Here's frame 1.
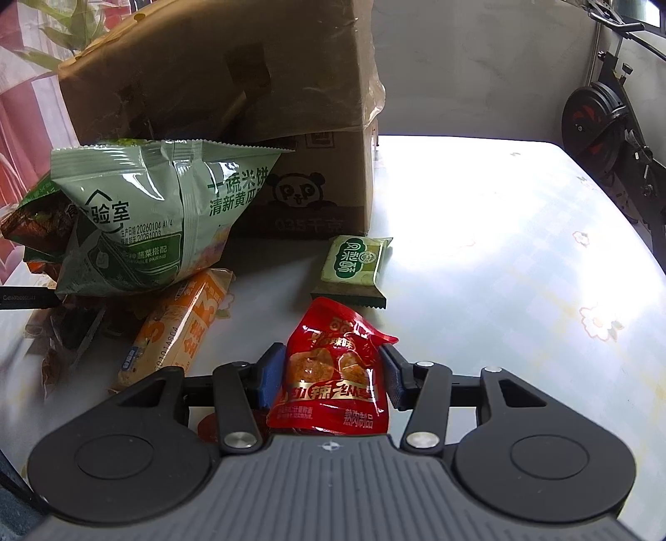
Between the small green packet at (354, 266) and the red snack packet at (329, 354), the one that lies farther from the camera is the small green packet.
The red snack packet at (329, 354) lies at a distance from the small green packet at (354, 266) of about 94 mm.
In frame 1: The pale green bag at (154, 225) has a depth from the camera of 137 mm.
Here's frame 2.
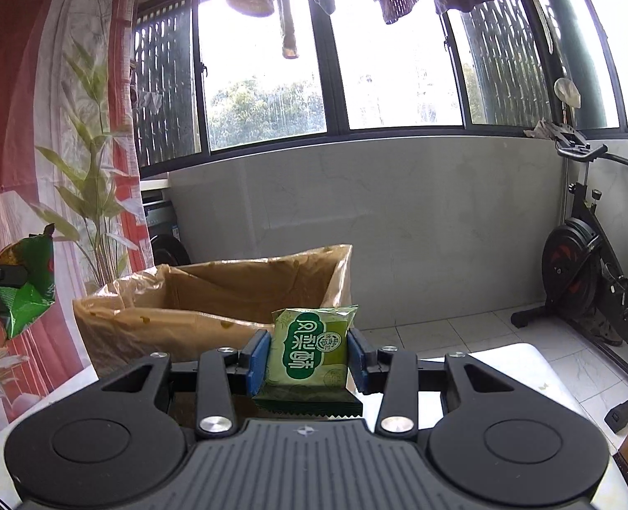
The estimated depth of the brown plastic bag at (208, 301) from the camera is 432 mm.
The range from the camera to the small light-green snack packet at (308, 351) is 119 mm.
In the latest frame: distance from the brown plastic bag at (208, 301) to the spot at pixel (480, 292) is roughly 1567 mm
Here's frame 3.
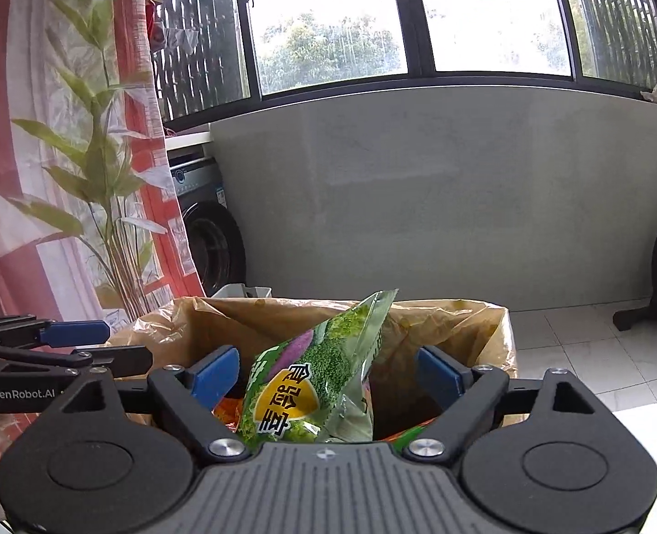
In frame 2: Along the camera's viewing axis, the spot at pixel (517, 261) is 1489 mm out.
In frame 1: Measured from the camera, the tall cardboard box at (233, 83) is 173 mm away.
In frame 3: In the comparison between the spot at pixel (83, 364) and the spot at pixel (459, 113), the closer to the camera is the spot at pixel (83, 364).
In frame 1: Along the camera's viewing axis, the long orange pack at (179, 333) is 180 mm out.
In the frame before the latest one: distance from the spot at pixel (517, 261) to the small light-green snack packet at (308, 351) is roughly 1799 mm
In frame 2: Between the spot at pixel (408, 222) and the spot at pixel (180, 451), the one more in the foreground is the spot at pixel (180, 451).
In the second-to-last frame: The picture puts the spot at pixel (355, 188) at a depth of 1459 mm.
